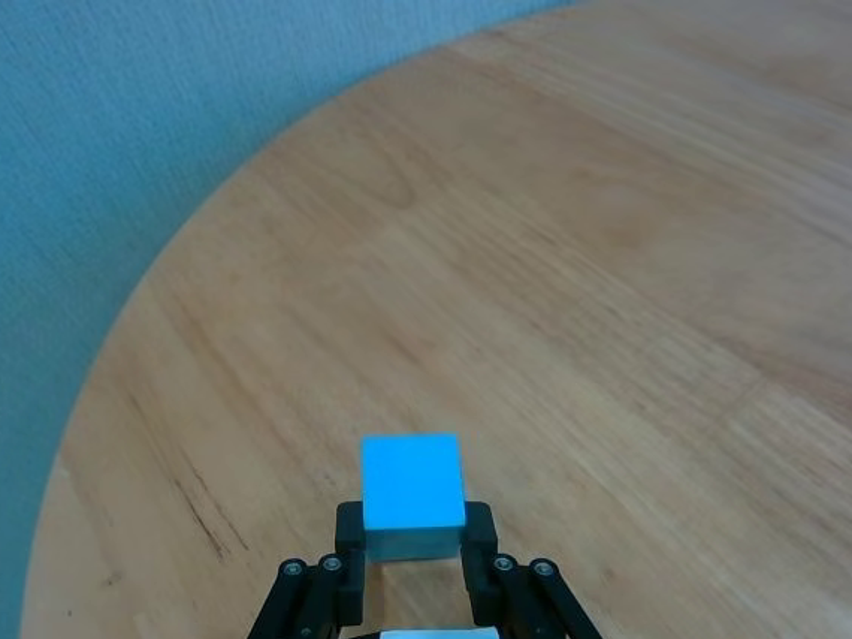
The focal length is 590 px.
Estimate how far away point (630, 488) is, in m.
0.198
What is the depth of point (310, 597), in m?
0.136
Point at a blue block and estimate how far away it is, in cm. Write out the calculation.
Position in the image: (411, 478)
Edges: (411, 436), (416, 558)
Apparent span = √((416 - 411)² + (558 - 436)²) = 122 px
True span ≈ 3.6 cm
Distance from the camera = focal length · true span / apparent span = 590 · 3.6 / 122 = 17.4 cm
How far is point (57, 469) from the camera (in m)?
0.236
